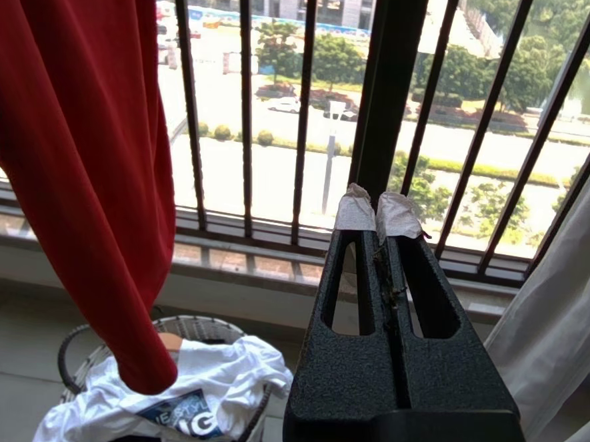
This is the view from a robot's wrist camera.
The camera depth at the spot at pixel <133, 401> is 801 mm.
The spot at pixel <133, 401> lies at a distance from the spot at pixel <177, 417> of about 86 mm.
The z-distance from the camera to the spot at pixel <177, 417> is 784 mm.
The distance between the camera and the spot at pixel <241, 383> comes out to 795 mm.
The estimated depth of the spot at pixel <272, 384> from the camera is 794 mm.
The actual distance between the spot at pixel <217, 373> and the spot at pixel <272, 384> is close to 103 mm.
